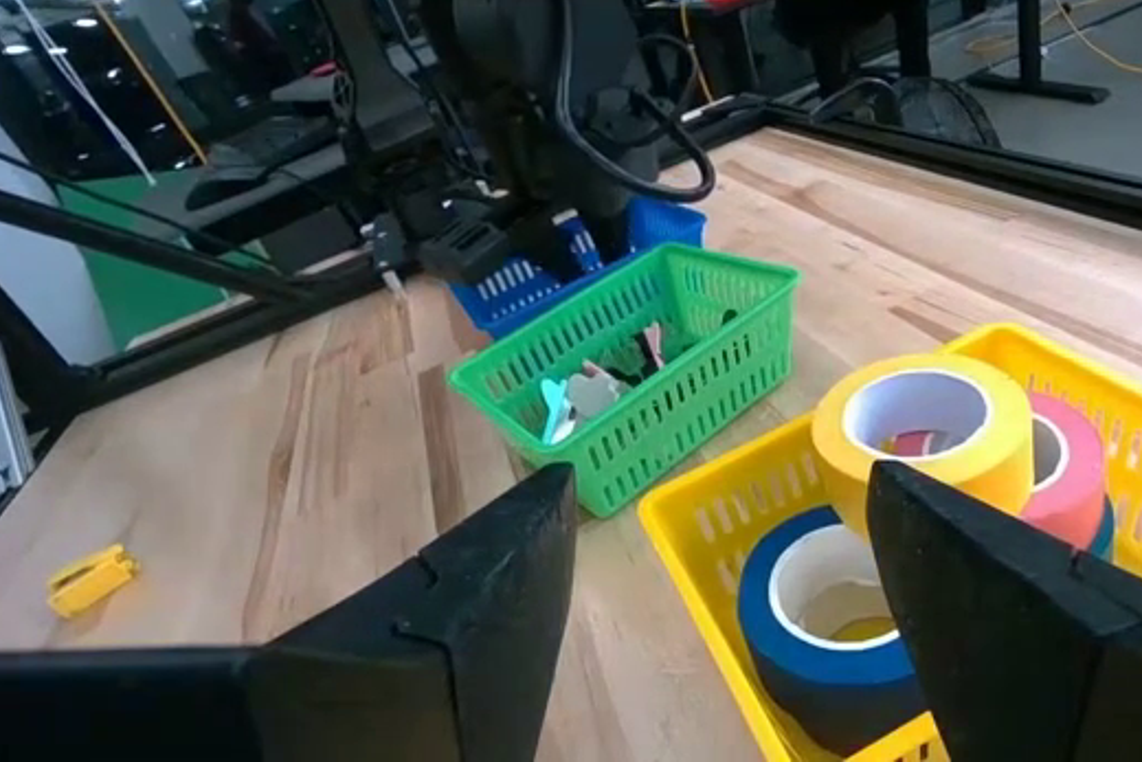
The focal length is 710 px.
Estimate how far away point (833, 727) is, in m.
0.184
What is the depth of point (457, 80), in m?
0.369
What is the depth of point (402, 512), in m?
0.372
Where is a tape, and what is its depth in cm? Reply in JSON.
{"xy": [824, 578], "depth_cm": 21.1}
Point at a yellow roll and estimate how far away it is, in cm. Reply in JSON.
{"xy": [938, 391], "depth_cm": 22.0}
